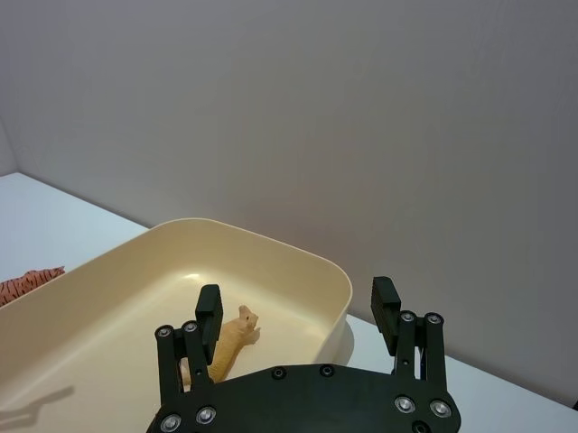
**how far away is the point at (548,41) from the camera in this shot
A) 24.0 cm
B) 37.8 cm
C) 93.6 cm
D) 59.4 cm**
A

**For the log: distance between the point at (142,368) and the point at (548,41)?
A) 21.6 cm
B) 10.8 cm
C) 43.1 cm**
C

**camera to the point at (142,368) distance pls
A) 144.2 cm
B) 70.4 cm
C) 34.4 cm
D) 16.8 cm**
C

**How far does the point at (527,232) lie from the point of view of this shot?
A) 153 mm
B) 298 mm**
B

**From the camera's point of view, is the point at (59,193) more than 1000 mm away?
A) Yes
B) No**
B

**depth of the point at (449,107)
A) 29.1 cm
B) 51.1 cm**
A

